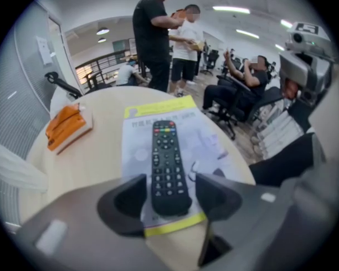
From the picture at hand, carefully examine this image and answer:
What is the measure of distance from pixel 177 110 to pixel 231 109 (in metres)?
0.921

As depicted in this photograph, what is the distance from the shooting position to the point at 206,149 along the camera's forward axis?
142 millimetres

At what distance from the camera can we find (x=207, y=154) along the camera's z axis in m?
0.137

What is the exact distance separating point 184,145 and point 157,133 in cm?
5.2

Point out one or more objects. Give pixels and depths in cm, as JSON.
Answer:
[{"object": "remote", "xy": [168, 163], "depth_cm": 10.9}]

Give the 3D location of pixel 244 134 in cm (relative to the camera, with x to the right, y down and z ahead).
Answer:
(122.6, -1.0, 109.1)

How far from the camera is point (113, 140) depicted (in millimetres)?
163

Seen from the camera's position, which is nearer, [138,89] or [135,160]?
[135,160]

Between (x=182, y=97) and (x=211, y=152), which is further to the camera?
(x=182, y=97)

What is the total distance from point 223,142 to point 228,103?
0.912 m

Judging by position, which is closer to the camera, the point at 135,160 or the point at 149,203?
the point at 149,203

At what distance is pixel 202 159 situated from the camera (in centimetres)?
13.2

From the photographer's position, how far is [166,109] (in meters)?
0.204

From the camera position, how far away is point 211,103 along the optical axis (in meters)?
0.955

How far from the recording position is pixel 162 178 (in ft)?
0.318

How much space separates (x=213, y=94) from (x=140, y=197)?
1.067 meters

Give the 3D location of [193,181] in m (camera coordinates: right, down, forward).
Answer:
(0.035, 0.068, 0.112)

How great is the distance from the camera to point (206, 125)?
0.179 meters
